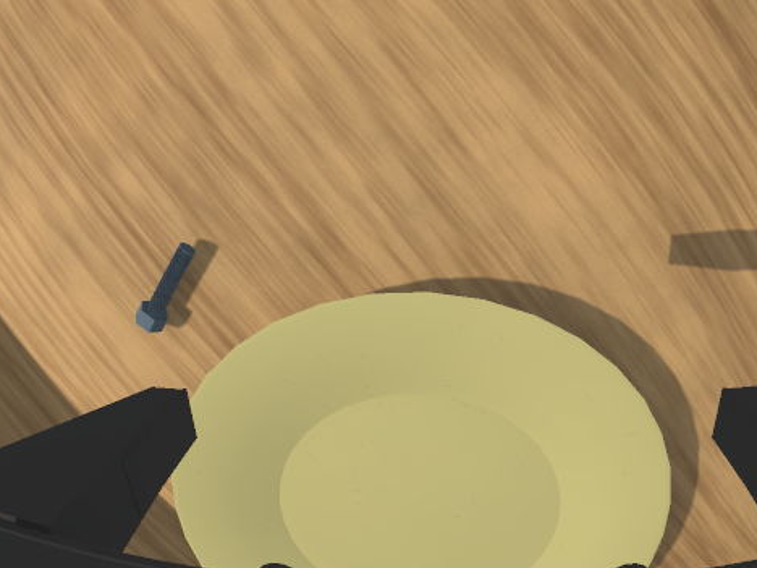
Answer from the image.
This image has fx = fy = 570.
Relative to where the gripper currently aims, the plate at pixel column 421, row 450 lies 1 cm left and 9 cm down.
Relative to where the gripper currently aims, the surface at column 308, row 560 lies 7 cm left and 16 cm down.
Relative to where the gripper currently aims, the surface at column 646, row 188 lies 8 cm right and 2 cm up.
The lateral move that lines the hand up with the bolt at pixel column 164, row 292 is 12 cm left.
